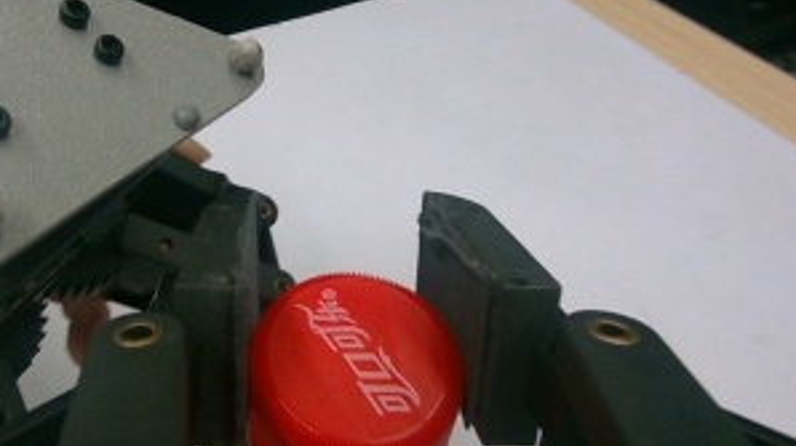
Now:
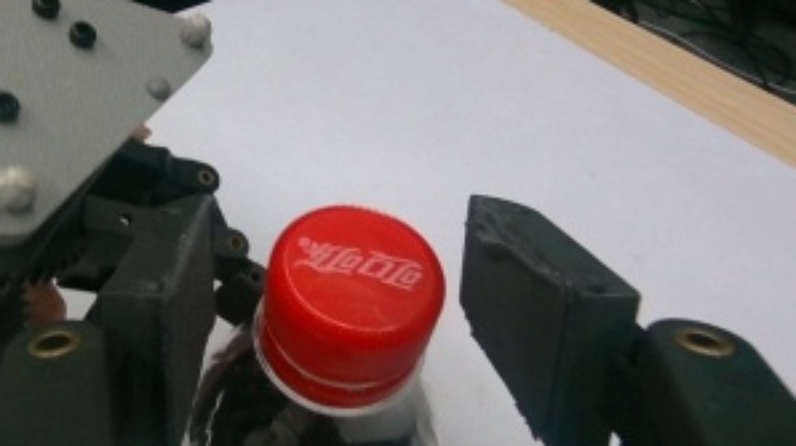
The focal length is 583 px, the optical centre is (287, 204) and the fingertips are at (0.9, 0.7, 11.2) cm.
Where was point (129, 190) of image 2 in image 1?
[174, 214]
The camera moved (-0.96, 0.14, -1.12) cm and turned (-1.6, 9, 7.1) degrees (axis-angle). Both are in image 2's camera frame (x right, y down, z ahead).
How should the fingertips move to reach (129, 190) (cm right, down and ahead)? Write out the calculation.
Same point in image 1: (174, 214)
Lens distortion: small
Corrected for the turn = (174, 214) rotated by (1.6, -9, -7.1) degrees = (77, 218)
Parallax in x = 77 - 129 = -52 px
Pixels from centre = 77 - 287 = -210 px
Depth = (focal length * move right - pixels from centre * move ahead) / parallax = (583 * (-0.96) - (-210) * (-1.12)) / (-52) = (-559.68 - 235.2) / (-52) = -794.88 / (-52) = 15.3 cm
Right of the camera = (x - centre x) * depth / focal length = (129 - 287) * 15.3 / 583 = -4.1 cm
Down from the camera = (y - centre y) * depth / focal length = (190 - 204) * 15.3 / 583 = -0.4 cm
From the fingertips = (right, down, depth) - fingertips = (-4.1, -0.4, 15.3) - (0.9, 0.7, 11.2) = (-5.0, -1.1, 4.1) cm
Between the fingers? no
